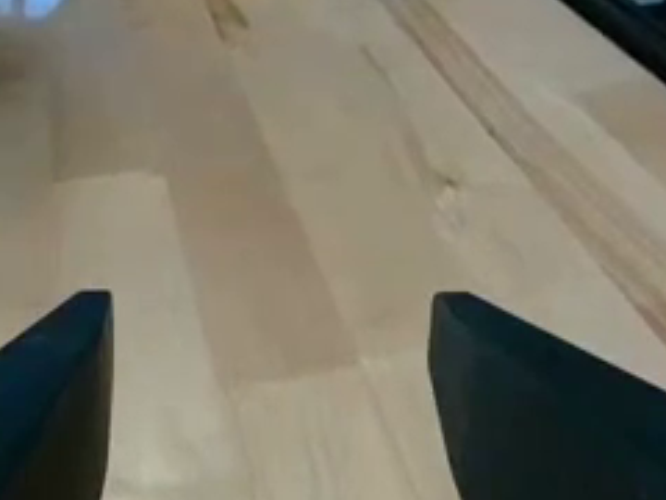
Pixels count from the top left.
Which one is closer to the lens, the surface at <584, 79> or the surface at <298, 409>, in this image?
The surface at <298, 409> is closer.
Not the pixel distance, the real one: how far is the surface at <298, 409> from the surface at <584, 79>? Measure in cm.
Looks like 23 cm.
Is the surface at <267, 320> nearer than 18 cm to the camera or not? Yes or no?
no
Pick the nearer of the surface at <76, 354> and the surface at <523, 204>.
It looks like the surface at <76, 354> is nearer.
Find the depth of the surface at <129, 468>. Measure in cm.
I'd say 26 cm.
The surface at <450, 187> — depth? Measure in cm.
Roughly 37 cm from the viewpoint.
